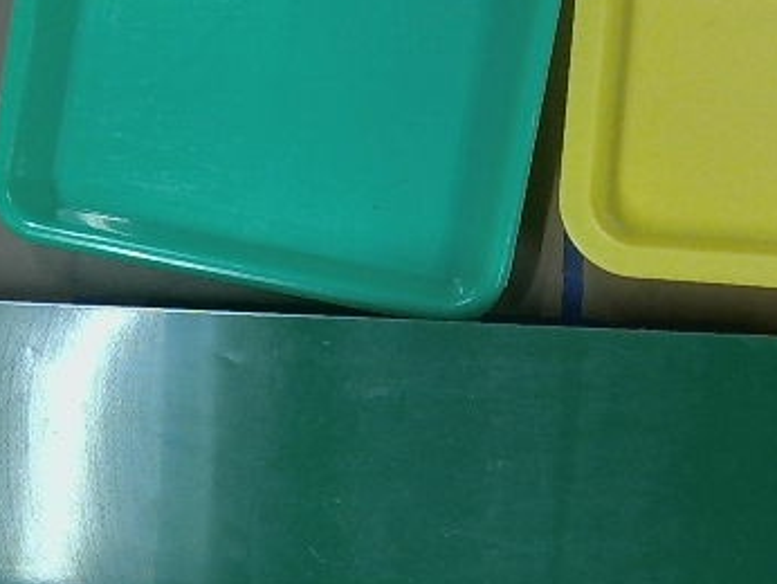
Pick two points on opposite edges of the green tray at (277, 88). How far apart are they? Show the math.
True size ≈ 25.2 cm
Edge pixels: (14, 26), (537, 110)
Apparent size = √((537 − 14)² + (110 − 26)²) = 530 px
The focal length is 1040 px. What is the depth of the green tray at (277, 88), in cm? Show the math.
Depth = focal length × true size / apparent size = 1040 × 25.2 / 530 = 49.4 cm
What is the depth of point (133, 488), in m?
0.459
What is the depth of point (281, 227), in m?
0.513
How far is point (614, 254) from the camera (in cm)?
47.9
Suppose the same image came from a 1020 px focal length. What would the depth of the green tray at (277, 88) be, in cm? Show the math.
Depth = focal length × true size / apparent size = 1020 × 25.2 / 530 = 48.5 cm
